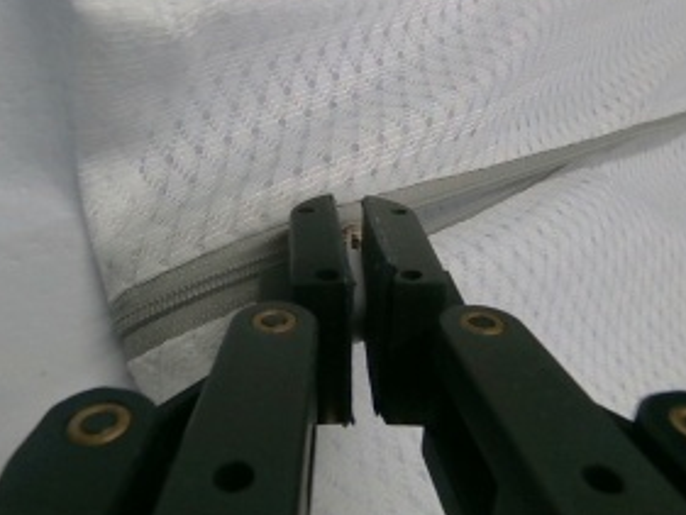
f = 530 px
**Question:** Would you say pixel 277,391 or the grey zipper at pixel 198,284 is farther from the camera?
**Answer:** The grey zipper at pixel 198,284

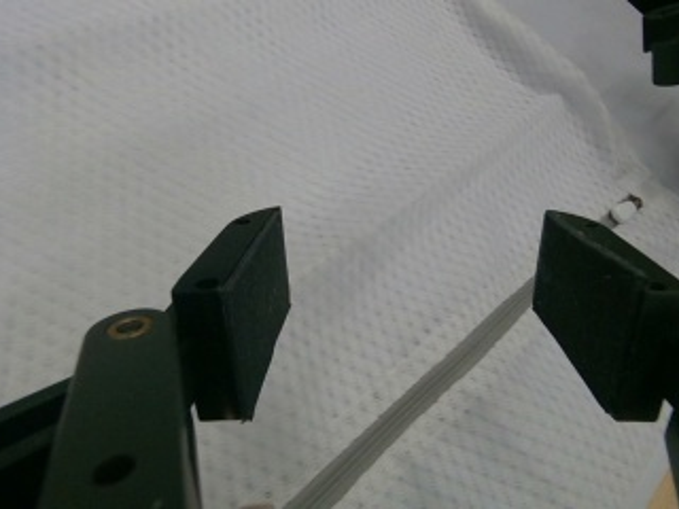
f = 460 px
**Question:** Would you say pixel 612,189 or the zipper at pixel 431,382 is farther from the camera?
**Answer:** Pixel 612,189

